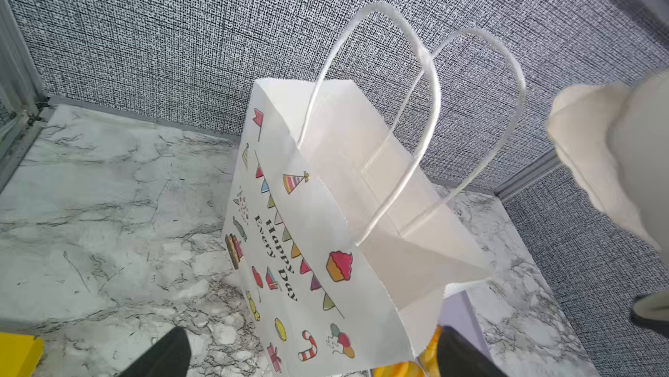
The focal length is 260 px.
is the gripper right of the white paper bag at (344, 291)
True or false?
false

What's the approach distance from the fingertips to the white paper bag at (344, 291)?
2.7 inches

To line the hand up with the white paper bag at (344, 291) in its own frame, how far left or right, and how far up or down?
right: 1.0 inches / down: 1.9 inches

